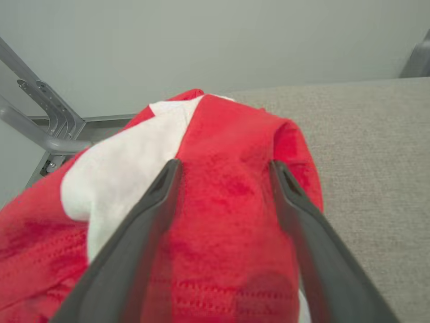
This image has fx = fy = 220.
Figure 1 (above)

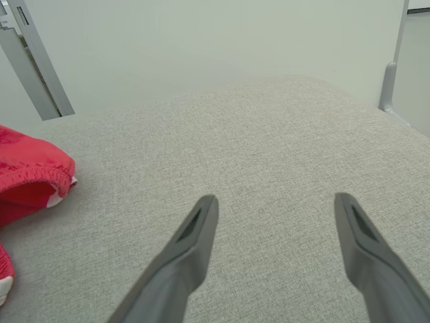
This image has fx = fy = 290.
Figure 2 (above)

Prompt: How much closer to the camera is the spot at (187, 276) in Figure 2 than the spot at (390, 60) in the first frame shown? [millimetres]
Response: 367

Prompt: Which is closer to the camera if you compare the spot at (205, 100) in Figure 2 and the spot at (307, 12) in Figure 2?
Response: spot at (205, 100) in Figure 2

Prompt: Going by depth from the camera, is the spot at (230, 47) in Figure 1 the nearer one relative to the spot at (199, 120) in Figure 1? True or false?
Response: false

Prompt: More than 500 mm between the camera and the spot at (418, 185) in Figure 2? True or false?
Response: false

